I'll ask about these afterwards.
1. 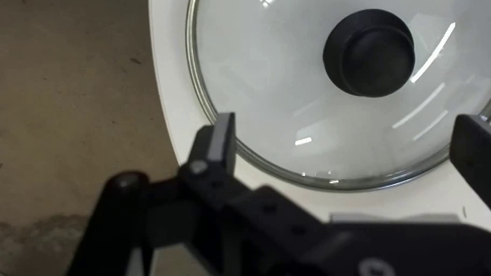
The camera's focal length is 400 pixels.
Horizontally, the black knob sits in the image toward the right.
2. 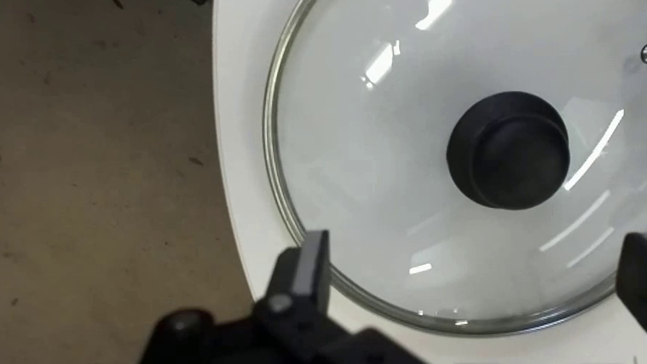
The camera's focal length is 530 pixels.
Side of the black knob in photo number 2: right.
